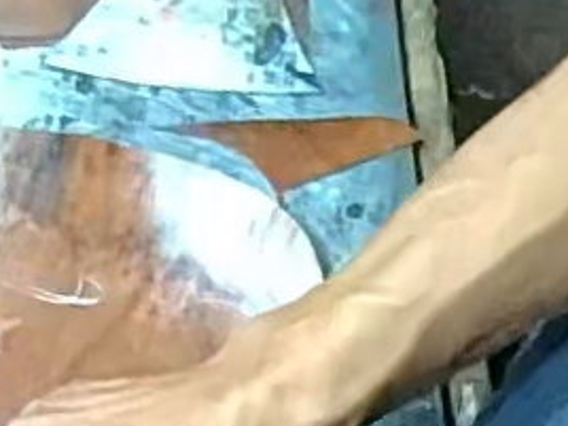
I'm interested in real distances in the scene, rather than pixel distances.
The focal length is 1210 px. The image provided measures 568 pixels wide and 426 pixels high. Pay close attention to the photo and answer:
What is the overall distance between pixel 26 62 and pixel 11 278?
0.115 meters

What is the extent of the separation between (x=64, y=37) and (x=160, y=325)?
6.16 inches

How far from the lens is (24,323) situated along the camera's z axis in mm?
484

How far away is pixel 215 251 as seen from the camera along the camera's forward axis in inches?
19.66

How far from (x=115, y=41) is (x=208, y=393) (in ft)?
0.764

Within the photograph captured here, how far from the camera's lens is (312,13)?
57.4cm

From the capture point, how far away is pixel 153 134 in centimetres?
53.9

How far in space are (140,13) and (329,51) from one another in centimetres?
9.0

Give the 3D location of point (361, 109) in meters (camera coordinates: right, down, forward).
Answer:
(0.035, -0.047, 0.551)

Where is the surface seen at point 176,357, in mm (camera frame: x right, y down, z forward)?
(-43, 57, 478)

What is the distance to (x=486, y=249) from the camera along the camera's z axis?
370 mm

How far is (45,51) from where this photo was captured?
0.557 m

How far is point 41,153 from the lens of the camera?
52.1cm

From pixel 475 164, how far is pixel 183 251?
0.509ft

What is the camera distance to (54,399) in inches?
15.42

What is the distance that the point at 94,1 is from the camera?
1.870 feet

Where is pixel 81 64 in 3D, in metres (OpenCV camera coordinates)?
(-0.093, -0.068, 0.555)

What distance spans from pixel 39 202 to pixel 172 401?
0.162 meters
